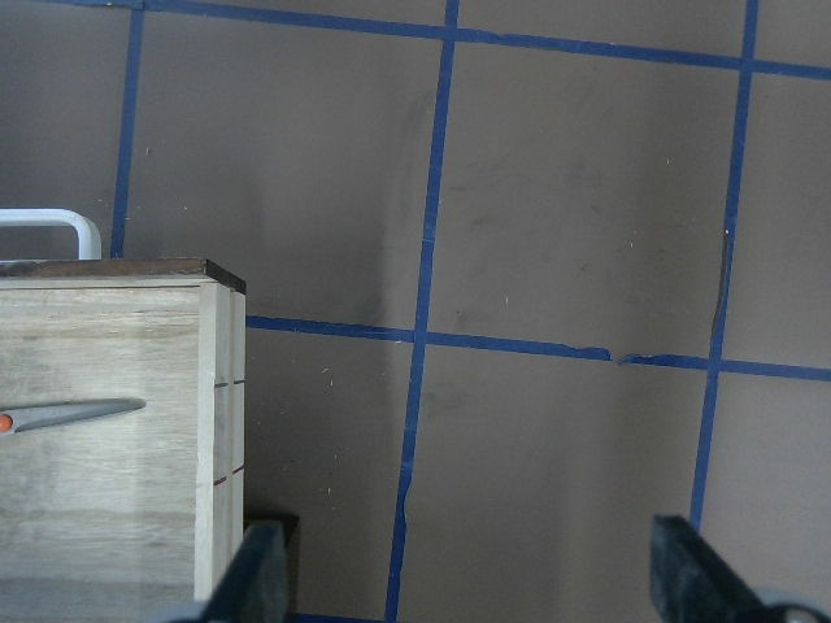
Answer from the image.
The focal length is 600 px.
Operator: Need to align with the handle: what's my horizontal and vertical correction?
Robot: 22.6 cm left and 9.3 cm up to line up with the handle.
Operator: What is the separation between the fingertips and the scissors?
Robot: Close to 32.2 cm.
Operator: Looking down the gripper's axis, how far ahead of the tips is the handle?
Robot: 19.0 cm from the fingertips.
